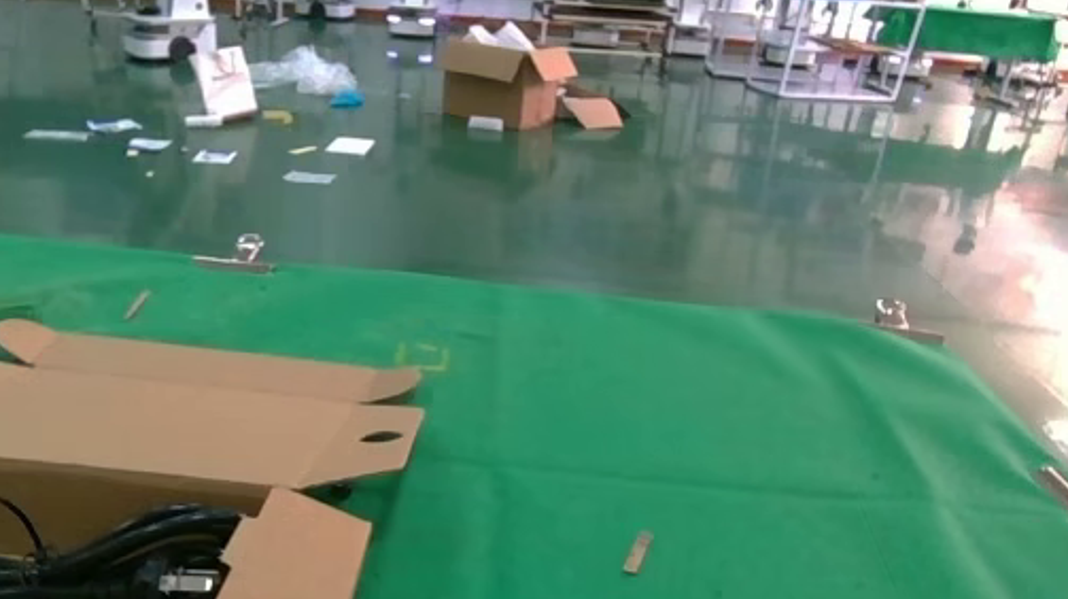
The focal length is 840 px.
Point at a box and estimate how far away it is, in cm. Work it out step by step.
Position in the image: (508, 83)
Edge pixels: (444, 81), (557, 90)
Span in the image = sqrt((557 - 444)^2 + (90 - 81)^2) = 113 px
True span: about 56.9 cm
Depth = focal length * true span / span in the image = 840 * 56.9 / 113 = 423.0 cm
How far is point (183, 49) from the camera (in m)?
4.893
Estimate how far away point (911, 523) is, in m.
0.491
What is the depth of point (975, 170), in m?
4.090
